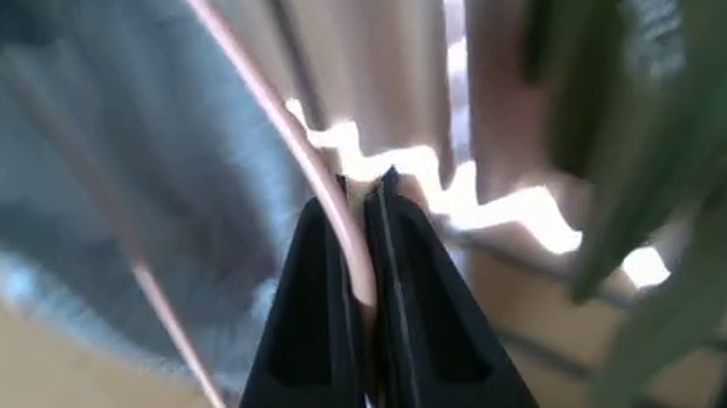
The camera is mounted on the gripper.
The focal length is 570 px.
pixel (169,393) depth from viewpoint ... 1158 millimeters
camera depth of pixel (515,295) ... 1081 millimeters
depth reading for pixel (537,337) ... 1040 millimeters
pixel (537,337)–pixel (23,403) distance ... 1120 millimeters
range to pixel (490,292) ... 1094 millimeters
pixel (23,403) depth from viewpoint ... 1209 millimeters
